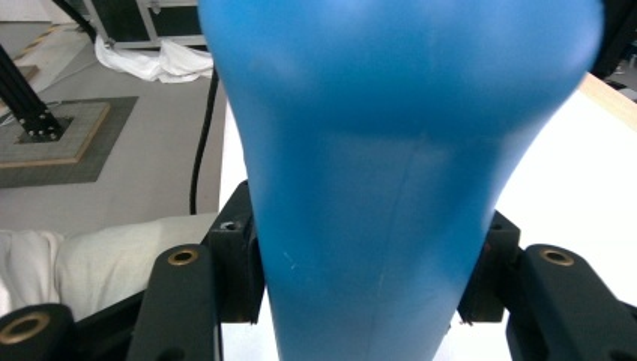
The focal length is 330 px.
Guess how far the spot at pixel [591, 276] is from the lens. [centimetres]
Roughly 6 cm from the viewpoint.
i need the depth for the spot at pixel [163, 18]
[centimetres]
174 cm from the camera.
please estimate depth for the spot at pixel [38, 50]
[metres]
2.06 m, roughly.
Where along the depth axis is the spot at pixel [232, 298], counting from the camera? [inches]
The spot at pixel [232, 298] sits about 3 in away.
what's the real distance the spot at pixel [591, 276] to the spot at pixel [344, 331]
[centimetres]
I get 5 cm.
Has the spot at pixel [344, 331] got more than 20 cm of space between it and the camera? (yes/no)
No
